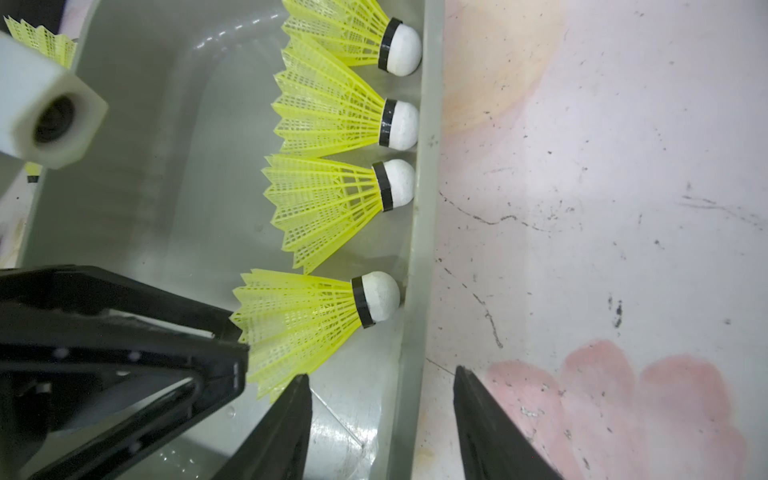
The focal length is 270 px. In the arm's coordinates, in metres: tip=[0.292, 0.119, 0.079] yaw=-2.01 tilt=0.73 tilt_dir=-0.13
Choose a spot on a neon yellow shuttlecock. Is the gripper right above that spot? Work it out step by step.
Neon yellow shuttlecock: pixel (300, 315)
Where the gripper would land: (410, 354)
Gap right in the image ≈ -0.050 m
Gap up in the image ≈ 0.022 m
Image right, in the arm's axes = (cos(yaw), sin(yaw)) = (cos(-2.01), sin(-2.01)) = (-0.425, -0.905)
Image up, in the arm's axes = (-sin(yaw), cos(yaw)) = (0.905, -0.425)
Move = gap right * image right + gap up * image up = -0.050 * (-0.425, -0.905) + 0.022 * (0.905, -0.425) = (0.041, 0.036) m
New position = tip + move = (0.292, 0.119) + (0.041, 0.036) = (0.333, 0.155) m
Length of the move = sqrt(0.041^2 + 0.036^2) = 0.055 m
Lined up (within 0.02 m)? 0.055 >= 0.02, so no
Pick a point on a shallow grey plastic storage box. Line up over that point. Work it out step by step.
Shallow grey plastic storage box: pixel (158, 211)
Where the gripper would land: (410, 354)
Gap right in the image ≈ -0.209 m
Gap up in the image ≈ 0.095 m
Image right, in the arm's axes = (cos(yaw), sin(yaw)) = (cos(-2.01), sin(-2.01)) = (-0.425, -0.905)
Image up, in the arm's axes = (-sin(yaw), cos(yaw)) = (0.905, -0.425)
Move = gap right * image right + gap up * image up = -0.209 * (-0.425, -0.905) + 0.095 * (0.905, -0.425) = (0.175, 0.149) m
New position = tip + move = (0.292, 0.119) + (0.175, 0.149) = (0.467, 0.268) m
Length of the move = sqrt(0.175^2 + 0.149^2) = 0.230 m
Lined up to begin with (within 0.02 m)? 0.230 >= 0.02, so no
